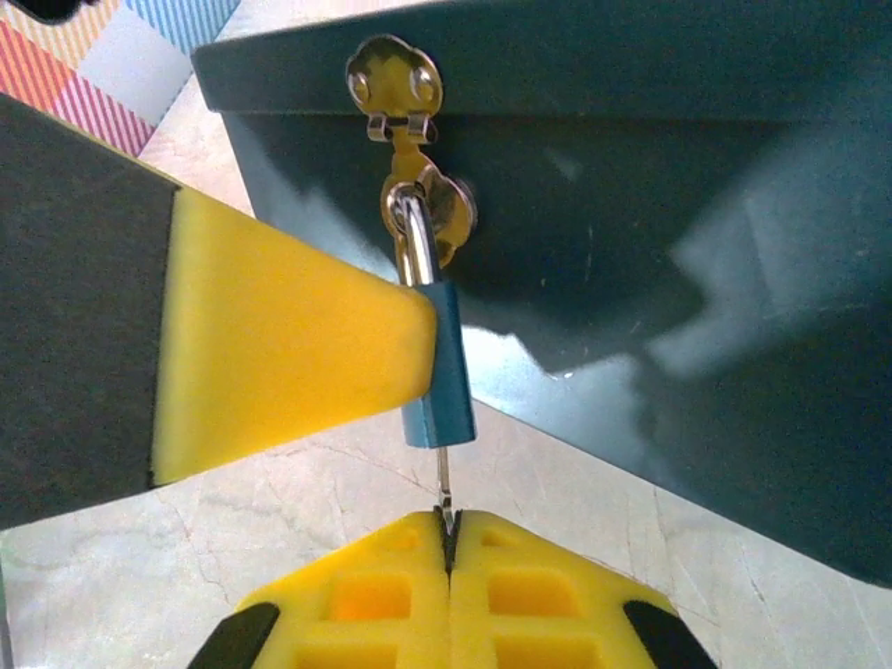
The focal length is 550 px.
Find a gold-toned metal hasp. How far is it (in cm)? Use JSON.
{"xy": [395, 82], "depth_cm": 8.7}
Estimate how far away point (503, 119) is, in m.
0.082
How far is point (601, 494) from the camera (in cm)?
17.2
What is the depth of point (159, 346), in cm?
6.1
